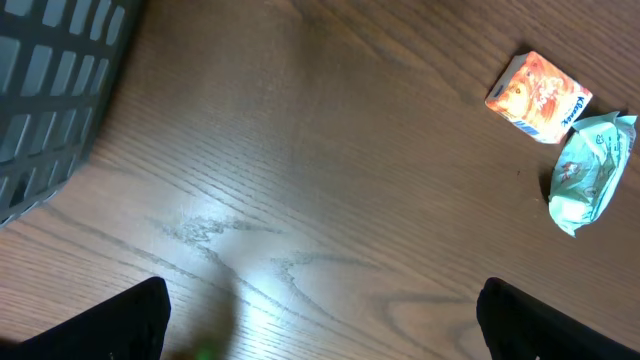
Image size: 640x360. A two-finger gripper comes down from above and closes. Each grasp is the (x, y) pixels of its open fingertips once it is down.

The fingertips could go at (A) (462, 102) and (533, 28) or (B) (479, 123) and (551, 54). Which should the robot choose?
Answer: B

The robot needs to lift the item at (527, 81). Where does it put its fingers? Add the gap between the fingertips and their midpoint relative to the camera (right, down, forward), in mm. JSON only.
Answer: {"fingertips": [[501, 140], [549, 52]], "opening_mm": 88, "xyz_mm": [189, -78, 301]}

